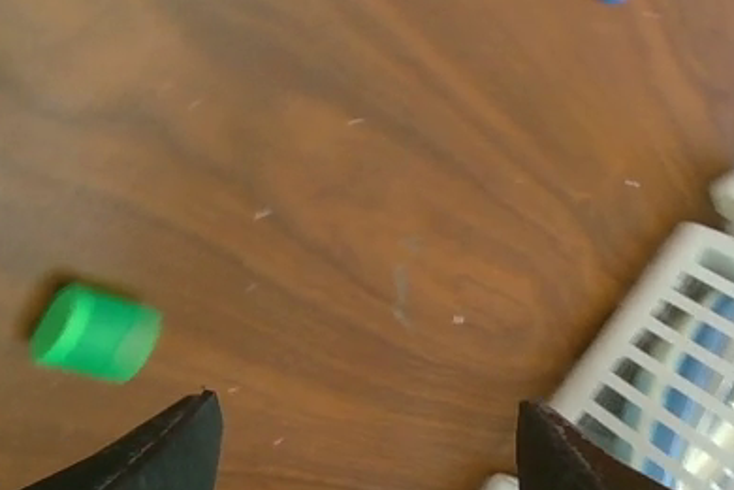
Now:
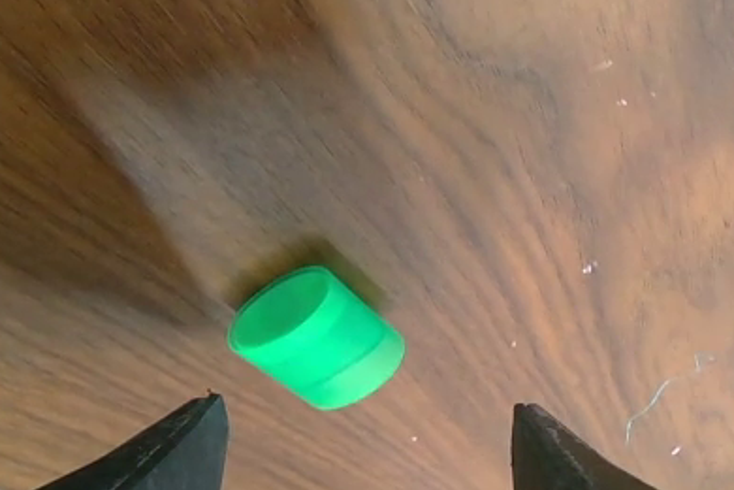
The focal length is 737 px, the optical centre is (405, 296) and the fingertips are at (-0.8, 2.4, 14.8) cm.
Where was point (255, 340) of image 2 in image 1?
[44, 349]
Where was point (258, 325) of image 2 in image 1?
[43, 339]
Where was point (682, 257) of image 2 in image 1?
[327, 178]
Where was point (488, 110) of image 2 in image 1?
[111, 144]
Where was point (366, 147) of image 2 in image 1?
[47, 198]
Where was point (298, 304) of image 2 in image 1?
[61, 315]
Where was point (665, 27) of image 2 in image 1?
[185, 52]
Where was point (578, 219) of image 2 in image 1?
[227, 184]
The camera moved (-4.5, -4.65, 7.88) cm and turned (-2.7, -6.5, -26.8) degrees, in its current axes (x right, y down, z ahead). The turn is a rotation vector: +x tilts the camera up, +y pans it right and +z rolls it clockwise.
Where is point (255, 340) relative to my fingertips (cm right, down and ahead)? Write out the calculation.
Match in image 1: (44, 349)
Lens distortion: small
With the camera's turn undone = (44, 349) rotated by (2.7, 6.5, 26.8) degrees = (161, 171)
Parallax in y = 171 - 340 = -169 px
Pixels from centre = 171 - 296 = -125 px
Depth = (focal length * move down - pixels from centre * move ahead) / parallax = (737 * (-4.65) - (-125) * 7.88) / (-169) = (-3427.05 - (-985)) / (-169) = -2442.05 / (-169) = 14.5 cm
Right of the camera = (x - centre x) * depth / focal length = (255 - 405) * 14.5 / 737 = -3.0 cm
Down from the camera = (y - centre y) * depth / focal length = (340 - 296) * 14.5 / 737 = 0.9 cm
From the fingertips = (right, down, depth) - fingertips = (-3.0, 0.9, 14.5) - (-0.8, 2.4, 14.8) = (-2.2, -1.5, -0.3) cm
Is that point where the fingertips would close? maybe
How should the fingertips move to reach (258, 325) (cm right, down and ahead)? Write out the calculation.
Match in image 1: (43, 339)
Lens distortion: small
With the camera's turn undone = (43, 339) rotated by (2.7, 6.5, 26.8) degrees = (164, 162)
Parallax in y = 162 - 325 = -163 px
Pixels from centre = 162 - 296 = -134 px
Depth = (focal length * move down - pixels from centre * move ahead) / parallax = (737 * (-4.65) - (-134) * 7.88) / (-163) = (-3427.05 - (-1055.92)) / (-163) = -2371.13 / (-163) = 14.5 cm
Right of the camera = (x - centre x) * depth / focal length = (258 - 405) * 14.5 / 737 = -2.9 cm
Down from the camera = (y - centre y) * depth / focal length = (325 - 296) * 14.5 / 737 = 0.6 cm
From the fingertips = (right, down, depth) - fingertips = (-2.9, 0.6, 14.5) - (-0.8, 2.4, 14.8) = (-2.1, -1.8, -0.3) cm
Is that point where the fingertips would close? maybe
